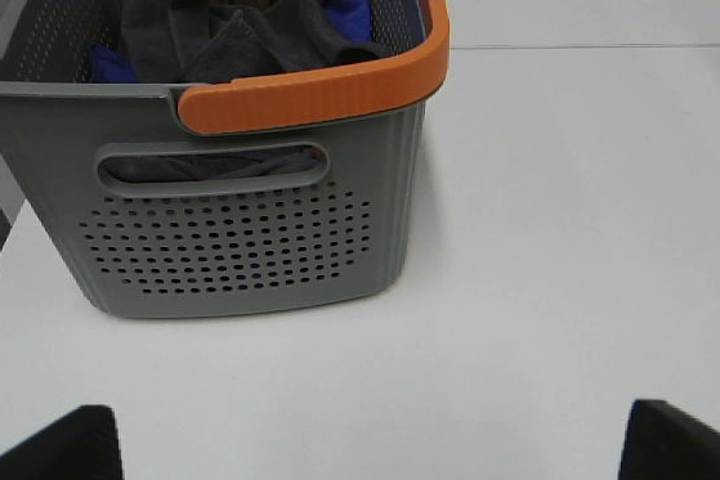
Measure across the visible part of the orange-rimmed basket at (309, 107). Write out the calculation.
Physical size ≈ 22.1 cm
Edge pixels: (5, 158), (415, 158)
Apparent size = 415 − 5 = 410 px
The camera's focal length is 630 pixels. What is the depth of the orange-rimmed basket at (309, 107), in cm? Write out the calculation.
Distance = focal length × physical size ÷ apparent size = 630 × 22.1 ÷ 410 = 34.0 cm
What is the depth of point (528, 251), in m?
0.498
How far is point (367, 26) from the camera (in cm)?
56.3
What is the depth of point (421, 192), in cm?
54.4
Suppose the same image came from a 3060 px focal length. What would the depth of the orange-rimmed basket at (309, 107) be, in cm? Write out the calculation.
Distance = focal length × physical size ÷ apparent size = 3060 × 22.1 ÷ 410 = 164.9 cm
